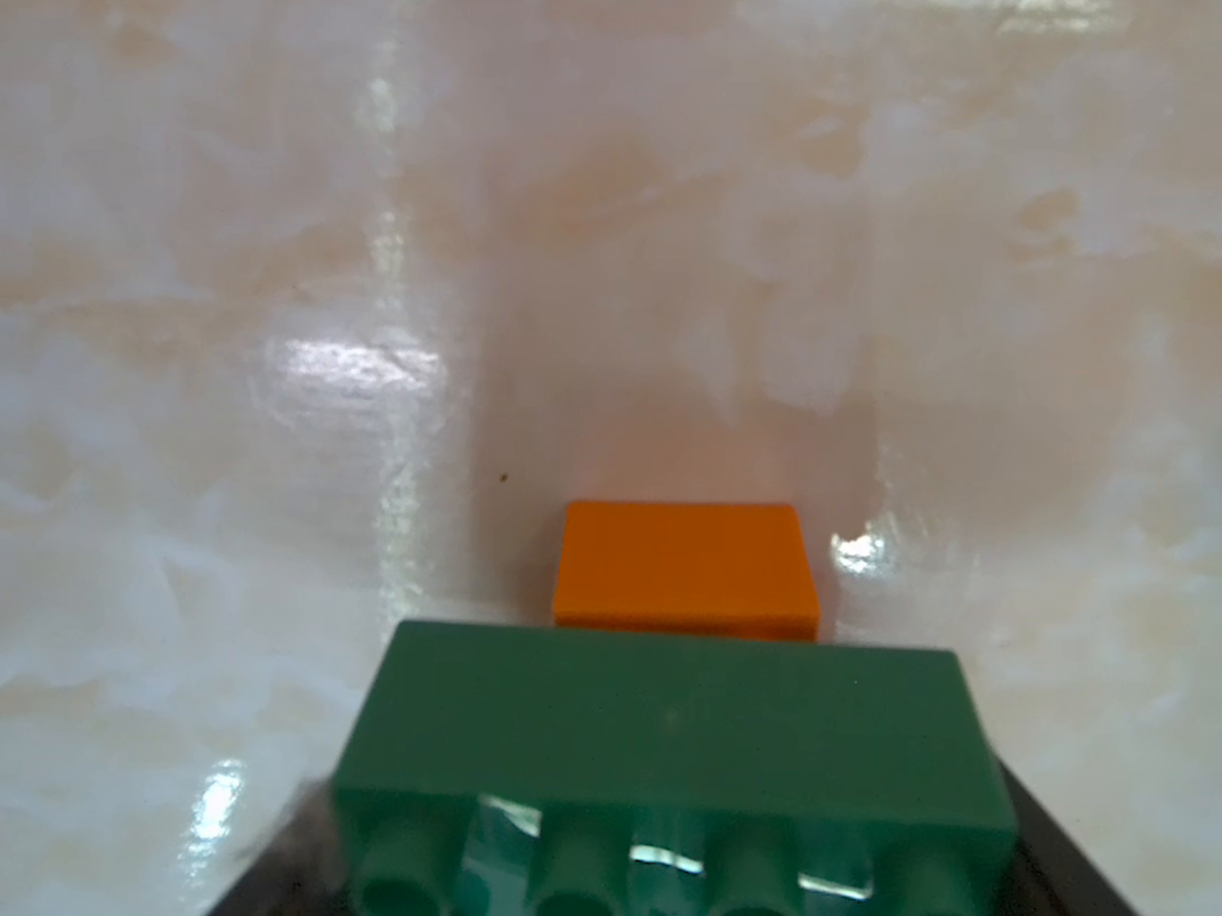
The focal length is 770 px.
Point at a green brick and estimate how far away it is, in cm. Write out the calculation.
Pixel: (739, 804)
Edges: (341, 821), (1008, 857)
Span in pixels = sqrt((1008 - 341)^2 + (857 - 821)^2) = 668 px
Real span ≈ 5.9 cm
Distance from the camera = focal length * real span / span in pixels = 770 * 5.9 / 668 = 6.8 cm
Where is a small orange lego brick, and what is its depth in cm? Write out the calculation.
Pixel: (664, 567)
Edges: (560, 566), (810, 573)
Span in pixels = sqrt((810 - 560)^2 + (573 - 566)^2) = 250 px
Real span ≈ 3.1 cm
Distance from the camera = focal length * real span / span in pixels = 770 * 3.1 / 250 = 9.5 cm
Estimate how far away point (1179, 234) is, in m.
0.09
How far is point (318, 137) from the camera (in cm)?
8.7
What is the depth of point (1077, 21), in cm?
8.4
